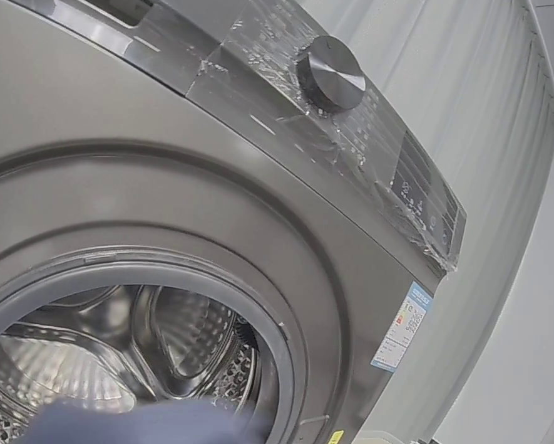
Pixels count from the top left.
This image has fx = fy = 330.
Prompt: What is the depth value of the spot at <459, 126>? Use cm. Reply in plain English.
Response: It's about 135.0 cm away.

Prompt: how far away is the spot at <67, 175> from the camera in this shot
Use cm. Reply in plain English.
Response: Maybe 17.8 cm.

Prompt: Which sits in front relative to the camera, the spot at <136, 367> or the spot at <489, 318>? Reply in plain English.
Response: Looks like the spot at <136, 367>.

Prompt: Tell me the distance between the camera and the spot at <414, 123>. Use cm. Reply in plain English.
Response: Approximately 117.4 cm.

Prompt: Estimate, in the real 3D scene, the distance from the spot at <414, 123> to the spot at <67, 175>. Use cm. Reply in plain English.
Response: I'd say 123.0 cm.

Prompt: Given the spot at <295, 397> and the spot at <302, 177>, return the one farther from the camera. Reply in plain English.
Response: The farther one is the spot at <295, 397>.

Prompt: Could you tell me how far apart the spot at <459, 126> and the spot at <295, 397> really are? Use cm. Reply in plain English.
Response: Around 145.0 cm, point to point.

